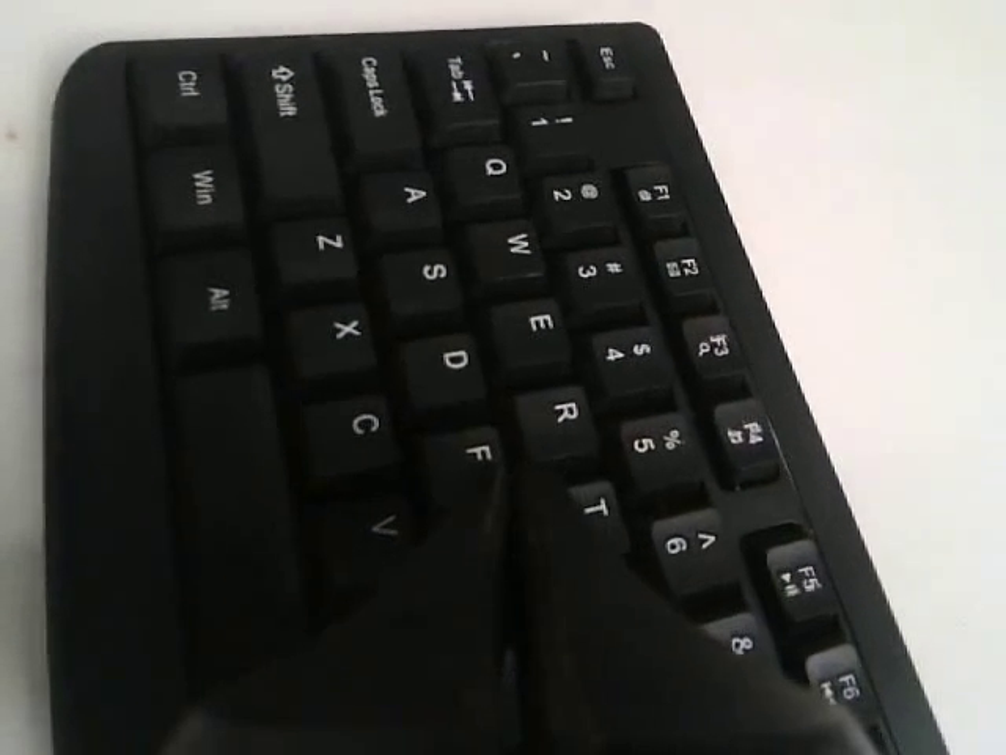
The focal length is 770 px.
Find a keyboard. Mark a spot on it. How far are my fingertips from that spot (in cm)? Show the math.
Where the fingertips would meet: at (512, 563), depth ≈ 12.0 cm
Keyboard: at (368, 271), depth ≈ 15.4 cm
Ahead = object depth − fingertip depth = 15.4 − 12.0 = 3.4 cm
Right of the fingertips ≈ -2.8 cm
Down from the fingertips ≈ -4.9 cm
Straight-line distance = √(ahead² + right² + down²) = √(3.4² + (-2.8)² + (-4.9)²) = 6.6 cm
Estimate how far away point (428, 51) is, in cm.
17.7
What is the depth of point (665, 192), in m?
0.176
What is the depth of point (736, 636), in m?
0.139
